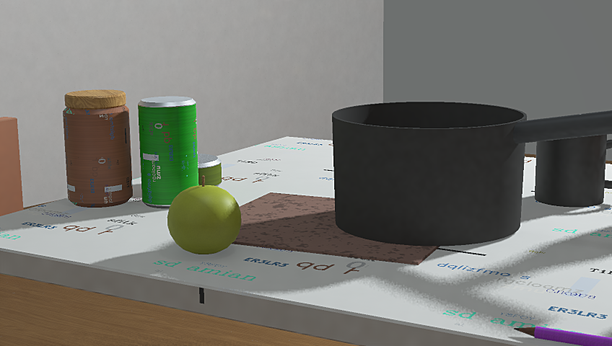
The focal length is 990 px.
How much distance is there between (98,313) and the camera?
3.00m

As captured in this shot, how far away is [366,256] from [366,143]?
4.43 inches

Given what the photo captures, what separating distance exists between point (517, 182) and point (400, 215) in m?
0.13

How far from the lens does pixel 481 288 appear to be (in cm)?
83.2

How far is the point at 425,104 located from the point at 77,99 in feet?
1.29

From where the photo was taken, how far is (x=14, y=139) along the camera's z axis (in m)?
3.56

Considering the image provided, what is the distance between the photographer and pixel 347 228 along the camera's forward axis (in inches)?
39.42

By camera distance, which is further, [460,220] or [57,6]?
[57,6]

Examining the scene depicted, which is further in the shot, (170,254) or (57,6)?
(57,6)

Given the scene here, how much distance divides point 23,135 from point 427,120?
3.49m

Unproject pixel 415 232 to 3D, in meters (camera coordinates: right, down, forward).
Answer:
(0.105, 0.057, 0.951)

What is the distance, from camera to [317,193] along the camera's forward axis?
119.7 cm

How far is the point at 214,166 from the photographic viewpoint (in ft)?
4.00

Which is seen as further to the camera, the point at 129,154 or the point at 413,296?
the point at 129,154

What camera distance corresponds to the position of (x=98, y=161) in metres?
1.12

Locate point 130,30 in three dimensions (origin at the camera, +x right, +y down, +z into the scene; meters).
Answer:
(-0.837, -0.682, 4.724)

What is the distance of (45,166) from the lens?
14.561ft
